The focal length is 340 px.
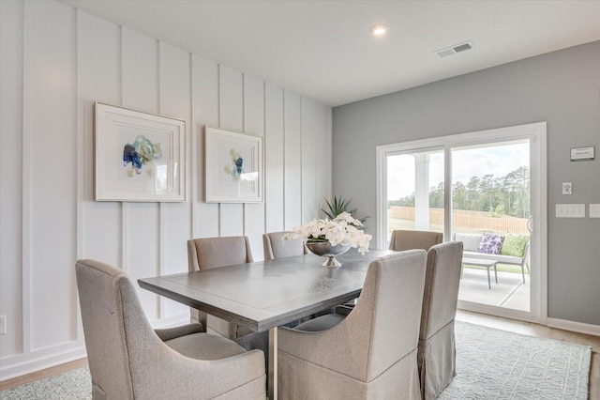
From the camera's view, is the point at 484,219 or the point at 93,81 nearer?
the point at 93,81

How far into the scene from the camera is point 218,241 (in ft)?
8.32

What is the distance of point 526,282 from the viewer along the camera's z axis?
3.49m

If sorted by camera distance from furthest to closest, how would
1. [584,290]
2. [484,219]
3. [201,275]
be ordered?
[484,219] → [584,290] → [201,275]

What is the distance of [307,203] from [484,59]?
2.61 metres

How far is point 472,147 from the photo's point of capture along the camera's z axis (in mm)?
3863

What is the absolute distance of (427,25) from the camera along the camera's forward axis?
280 cm

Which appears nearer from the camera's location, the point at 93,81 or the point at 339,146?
the point at 93,81

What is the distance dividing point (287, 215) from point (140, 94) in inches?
86.1

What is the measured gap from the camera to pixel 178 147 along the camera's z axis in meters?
3.22

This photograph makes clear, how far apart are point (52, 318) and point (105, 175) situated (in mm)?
1115

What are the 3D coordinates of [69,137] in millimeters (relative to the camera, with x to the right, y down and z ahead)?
(-1739, -471, 2586)

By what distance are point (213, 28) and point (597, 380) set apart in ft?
12.5

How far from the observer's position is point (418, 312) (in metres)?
1.70

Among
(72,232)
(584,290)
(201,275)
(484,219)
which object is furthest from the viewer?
(484,219)

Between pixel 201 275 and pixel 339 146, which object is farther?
pixel 339 146

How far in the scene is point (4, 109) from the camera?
230cm

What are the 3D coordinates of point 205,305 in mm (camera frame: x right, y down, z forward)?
(-396, 443, 1438)

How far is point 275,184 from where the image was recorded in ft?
13.9

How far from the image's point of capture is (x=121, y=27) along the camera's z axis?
2.86 meters

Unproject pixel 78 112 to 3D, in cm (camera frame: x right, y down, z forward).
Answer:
(-170, -67, 263)

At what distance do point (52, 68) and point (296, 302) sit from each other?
2.51 m

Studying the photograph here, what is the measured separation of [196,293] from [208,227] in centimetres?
195
